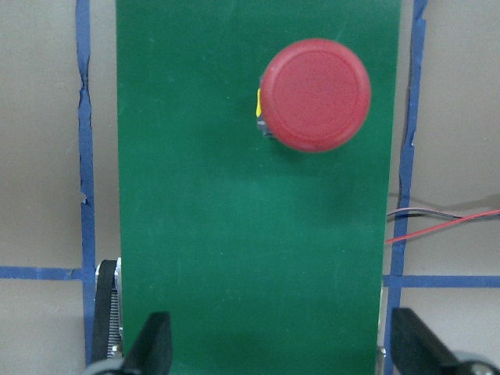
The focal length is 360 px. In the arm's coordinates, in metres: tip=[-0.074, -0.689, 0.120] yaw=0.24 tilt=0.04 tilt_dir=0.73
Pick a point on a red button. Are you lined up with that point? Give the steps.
Red button: pixel (315, 85)
Spot straight below the gripper: (269, 281)
Offset right in the image: about 0.015 m
Offset up in the image: about 0.098 m
Image right, in the arm's axes = (cos(yaw), sin(yaw)) = (cos(0.24), sin(0.24)) = (0.971, 0.238)
Image up, in the arm's axes = (-sin(yaw), cos(yaw)) = (-0.238, 0.971)
Move = offset right * image right + offset up * image up = 0.015 * (0.971, 0.238) + 0.098 * (-0.238, 0.971) = (-0.009, 0.099) m
New position = tip + move = (-0.074, -0.689) + (-0.009, 0.099) = (-0.083, -0.590) m
Length of the move = sqrt((-0.009)^2 + 0.099^2) = 0.099 m
Lined up (within 0.02 m)? 0.099 >= 0.02, so no
